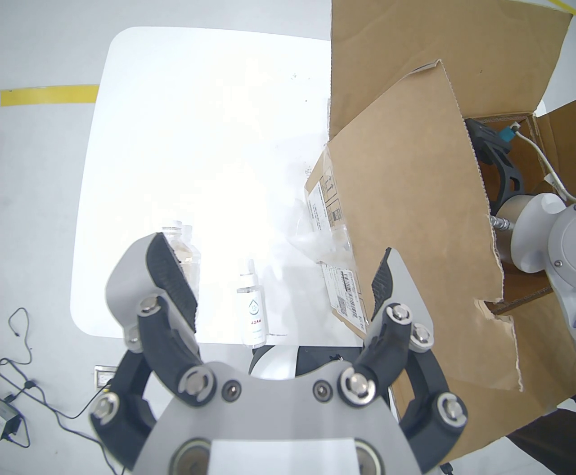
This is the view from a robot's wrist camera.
Give me the width of the small white spray bottle at <250, 309>, please. Use centimeters.
4

Can u tell how long the small white spray bottle at <250, 309> is
Use centimeters.
14

closer to camera: the cardboard box at <398, 165> or the small white spray bottle at <250, 309>?
cardboard box

